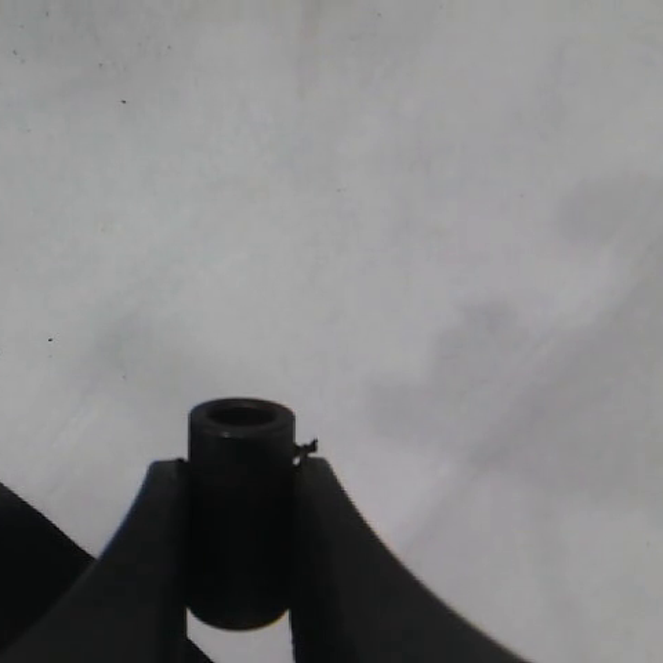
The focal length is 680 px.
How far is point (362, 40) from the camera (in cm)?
29.2
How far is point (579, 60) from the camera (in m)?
0.29
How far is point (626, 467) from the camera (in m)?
0.28
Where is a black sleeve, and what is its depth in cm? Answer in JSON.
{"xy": [239, 504], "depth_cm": 10.4}
